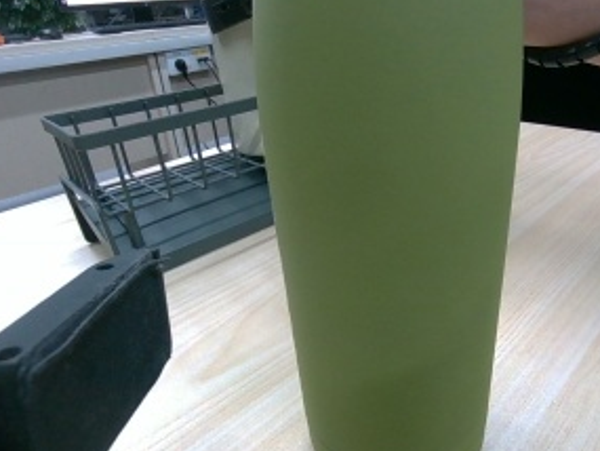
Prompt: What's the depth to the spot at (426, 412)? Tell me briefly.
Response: In this image, the depth of the spot at (426, 412) is roughly 131 mm.

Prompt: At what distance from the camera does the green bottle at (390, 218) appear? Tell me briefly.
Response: The z-distance from the camera to the green bottle at (390, 218) is 102 mm.

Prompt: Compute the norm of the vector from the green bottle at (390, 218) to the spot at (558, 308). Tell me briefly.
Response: The straight-line distance between the green bottle at (390, 218) and the spot at (558, 308) is 191 mm.

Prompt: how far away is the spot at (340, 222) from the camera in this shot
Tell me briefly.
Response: Relative to the camera, the spot at (340, 222) sits at a depth of 106 mm.

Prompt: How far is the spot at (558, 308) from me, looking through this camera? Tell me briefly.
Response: The camera is separated from the spot at (558, 308) by 239 mm.

